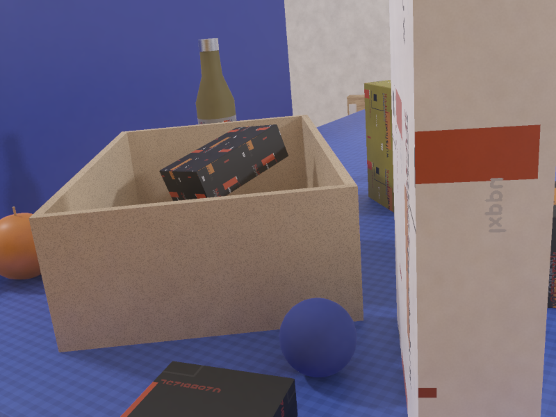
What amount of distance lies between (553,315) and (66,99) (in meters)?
1.007

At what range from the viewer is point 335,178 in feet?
1.756

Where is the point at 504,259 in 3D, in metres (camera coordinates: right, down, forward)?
(0.097, 0.022, 0.254)

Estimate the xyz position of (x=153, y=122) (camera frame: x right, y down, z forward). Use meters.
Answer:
(-0.292, -0.202, 1.394)

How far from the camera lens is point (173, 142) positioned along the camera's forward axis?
2.708ft

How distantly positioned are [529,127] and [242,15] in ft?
4.882

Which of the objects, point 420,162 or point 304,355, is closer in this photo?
point 420,162

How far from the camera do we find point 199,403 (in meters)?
0.367

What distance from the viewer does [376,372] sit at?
0.434 meters

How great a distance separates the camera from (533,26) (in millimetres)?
223

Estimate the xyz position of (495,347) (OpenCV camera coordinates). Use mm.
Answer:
(98, 63, 267)

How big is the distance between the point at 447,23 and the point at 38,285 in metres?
0.547

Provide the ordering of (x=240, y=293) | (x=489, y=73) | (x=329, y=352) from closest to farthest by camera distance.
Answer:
(x=489, y=73) < (x=329, y=352) < (x=240, y=293)

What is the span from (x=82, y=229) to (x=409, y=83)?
0.308 metres

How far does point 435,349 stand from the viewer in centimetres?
27.1

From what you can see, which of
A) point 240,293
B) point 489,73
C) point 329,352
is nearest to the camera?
point 489,73

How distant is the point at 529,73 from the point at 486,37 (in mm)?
22

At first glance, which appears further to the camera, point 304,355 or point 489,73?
point 304,355

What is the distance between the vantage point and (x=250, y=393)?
14.66 inches

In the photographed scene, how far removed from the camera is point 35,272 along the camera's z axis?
644 mm

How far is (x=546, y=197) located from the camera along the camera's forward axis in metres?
0.243

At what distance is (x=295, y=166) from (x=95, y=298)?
42.1cm

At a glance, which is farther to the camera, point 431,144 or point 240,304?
point 240,304
